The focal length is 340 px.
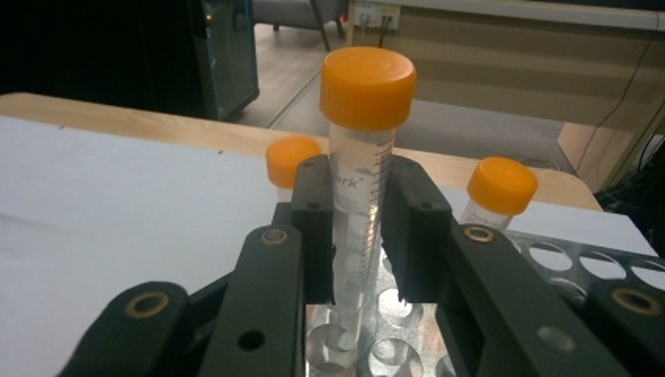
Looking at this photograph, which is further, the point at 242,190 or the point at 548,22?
the point at 548,22

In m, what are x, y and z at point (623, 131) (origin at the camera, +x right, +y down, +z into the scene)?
(1.117, -0.220, 1.297)

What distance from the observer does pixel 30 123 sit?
39.6 cm

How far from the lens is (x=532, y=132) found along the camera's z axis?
2.031m

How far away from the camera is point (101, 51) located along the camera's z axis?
1167 mm

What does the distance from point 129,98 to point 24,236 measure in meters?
1.231

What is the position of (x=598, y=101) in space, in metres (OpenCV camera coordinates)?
(0.988, -0.323, 1.255)

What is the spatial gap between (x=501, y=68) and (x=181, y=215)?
1.353 metres

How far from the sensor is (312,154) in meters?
0.127

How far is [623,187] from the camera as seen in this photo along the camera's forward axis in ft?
3.672

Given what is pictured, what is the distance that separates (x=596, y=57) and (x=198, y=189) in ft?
4.735

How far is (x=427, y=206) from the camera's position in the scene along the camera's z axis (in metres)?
0.072

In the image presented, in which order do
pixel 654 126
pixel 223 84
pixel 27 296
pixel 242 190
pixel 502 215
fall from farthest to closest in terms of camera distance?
pixel 223 84, pixel 654 126, pixel 242 190, pixel 27 296, pixel 502 215

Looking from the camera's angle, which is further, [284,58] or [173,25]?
[284,58]

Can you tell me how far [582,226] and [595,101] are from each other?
49.97 inches

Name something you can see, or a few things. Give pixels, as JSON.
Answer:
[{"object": "clear plastic tube", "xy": [361, 204]}]

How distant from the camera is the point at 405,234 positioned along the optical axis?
7.6 cm

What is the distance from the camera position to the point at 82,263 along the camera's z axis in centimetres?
23.9
